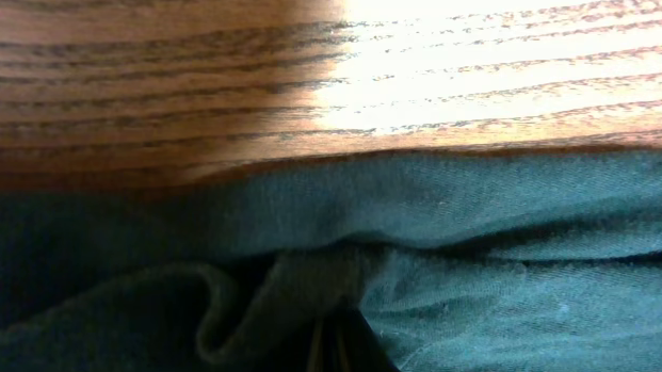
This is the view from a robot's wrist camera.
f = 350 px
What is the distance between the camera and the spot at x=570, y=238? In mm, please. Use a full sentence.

From the viewpoint of this photo, the spot at x=570, y=238 is 93 mm away.

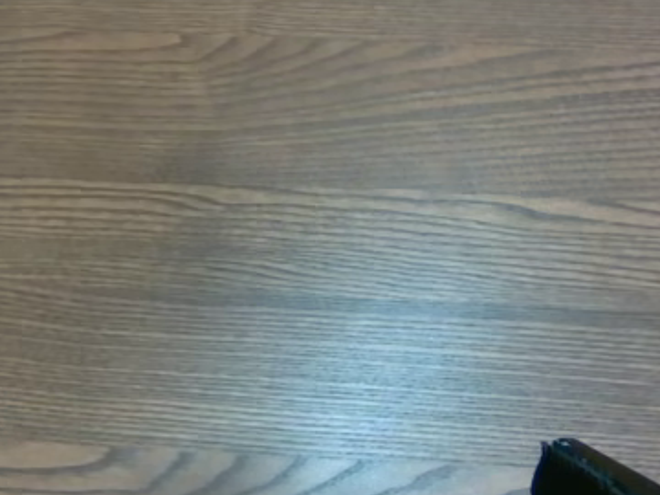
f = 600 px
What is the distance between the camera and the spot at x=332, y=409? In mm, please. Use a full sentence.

From the viewpoint of this photo, the spot at x=332, y=409 is 329 mm away.

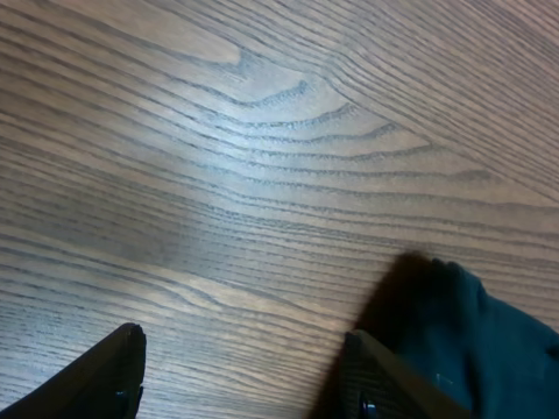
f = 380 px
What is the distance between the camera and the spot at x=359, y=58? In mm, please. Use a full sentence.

From the viewpoint of this photo, the spot at x=359, y=58 is 216 mm away.

